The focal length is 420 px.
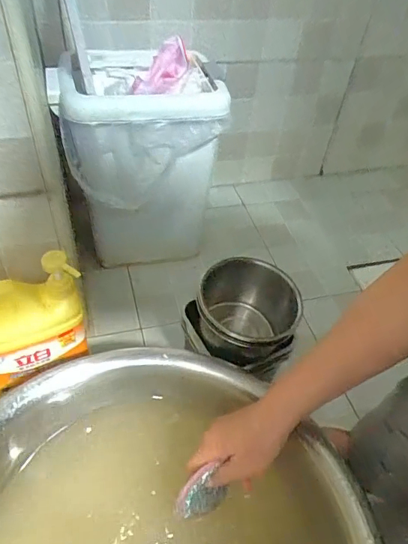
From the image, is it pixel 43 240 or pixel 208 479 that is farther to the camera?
pixel 43 240

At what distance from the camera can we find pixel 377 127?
1.075m

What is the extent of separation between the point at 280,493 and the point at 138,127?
521 mm

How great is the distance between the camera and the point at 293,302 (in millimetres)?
616

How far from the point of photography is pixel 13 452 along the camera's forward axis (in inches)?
18.94

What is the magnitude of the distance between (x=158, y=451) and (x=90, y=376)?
0.127 m

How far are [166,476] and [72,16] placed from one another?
0.827 meters

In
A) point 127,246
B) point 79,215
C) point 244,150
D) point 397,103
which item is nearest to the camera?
point 79,215

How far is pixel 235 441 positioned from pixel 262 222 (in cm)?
62.9

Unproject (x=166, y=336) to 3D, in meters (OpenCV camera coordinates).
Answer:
(-0.066, 0.114, 0.751)

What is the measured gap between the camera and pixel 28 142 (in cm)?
47.2

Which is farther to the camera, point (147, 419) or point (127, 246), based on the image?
point (127, 246)

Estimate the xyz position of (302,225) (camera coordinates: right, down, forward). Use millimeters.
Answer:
(236, -112, 1009)

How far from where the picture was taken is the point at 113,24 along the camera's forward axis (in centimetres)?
82.1

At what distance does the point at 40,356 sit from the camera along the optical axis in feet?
1.843

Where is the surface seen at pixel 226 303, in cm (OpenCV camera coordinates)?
(3.5, 4.8, 64.8)

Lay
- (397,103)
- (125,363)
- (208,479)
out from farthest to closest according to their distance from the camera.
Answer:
1. (397,103)
2. (125,363)
3. (208,479)

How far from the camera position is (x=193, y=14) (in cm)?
85.1

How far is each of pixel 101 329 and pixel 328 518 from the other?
1.477 ft

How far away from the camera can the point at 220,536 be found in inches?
18.61

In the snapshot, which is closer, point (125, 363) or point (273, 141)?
point (125, 363)

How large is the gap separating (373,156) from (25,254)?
0.921 m

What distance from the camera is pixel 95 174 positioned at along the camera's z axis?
0.664m
